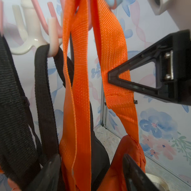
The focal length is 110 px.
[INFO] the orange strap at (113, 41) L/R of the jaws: right
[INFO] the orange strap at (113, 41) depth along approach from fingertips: 7.8 centimeters
